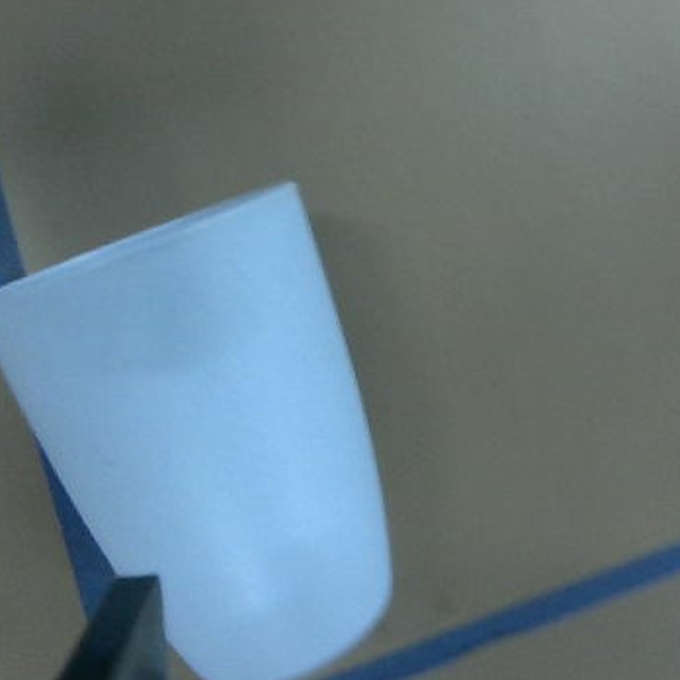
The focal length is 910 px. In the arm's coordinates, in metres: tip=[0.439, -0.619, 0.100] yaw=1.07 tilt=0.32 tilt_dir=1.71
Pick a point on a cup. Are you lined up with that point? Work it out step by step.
Cup: at (176, 368)
Where the gripper would land: (357, 528)
Offset right in the image ~ -0.043 m
Offset up in the image ~ 0.039 m
Image right, in the arm's axes = (cos(yaw), sin(yaw)) = (cos(1.07), sin(1.07)) = (0.480, 0.877)
Image up, in the arm's axes = (-sin(yaw), cos(yaw)) = (-0.877, 0.480)
Move = offset right * image right + offset up * image up = -0.043 * (0.480, 0.877) + 0.039 * (-0.877, 0.480) = (-0.055, -0.019) m
New position = tip + move = (0.439, -0.619) + (-0.055, -0.019) = (0.384, -0.638) m
Length of the move = sqrt((-0.055)**2 + (-0.019)**2) = 0.058 m
Lined up (within 0.02 m)? 0.058 >= 0.02, so no
